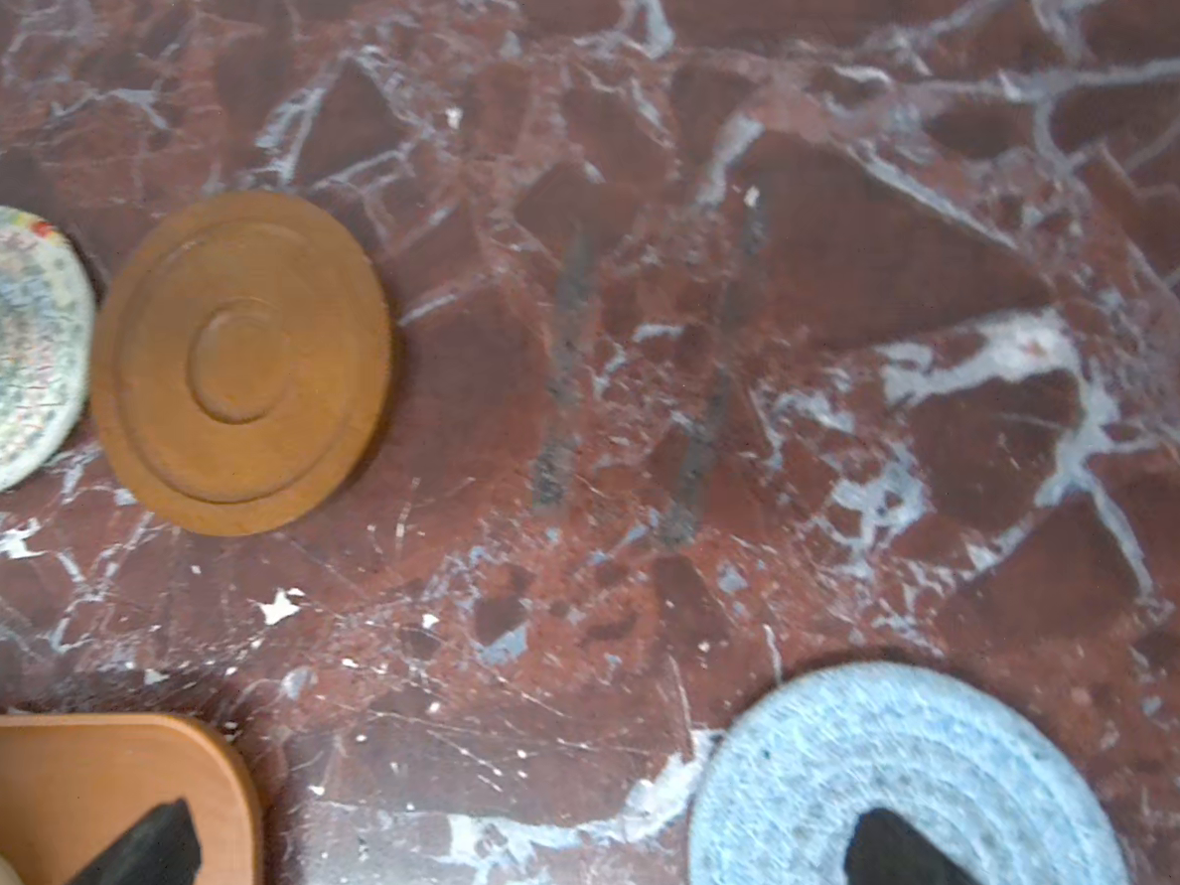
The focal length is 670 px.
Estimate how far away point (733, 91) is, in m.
0.21
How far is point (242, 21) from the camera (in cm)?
24.9
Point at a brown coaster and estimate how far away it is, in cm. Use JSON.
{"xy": [241, 343], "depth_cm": 22.8}
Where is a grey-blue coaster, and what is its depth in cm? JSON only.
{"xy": [864, 736], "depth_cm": 18.3}
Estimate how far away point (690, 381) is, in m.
0.20
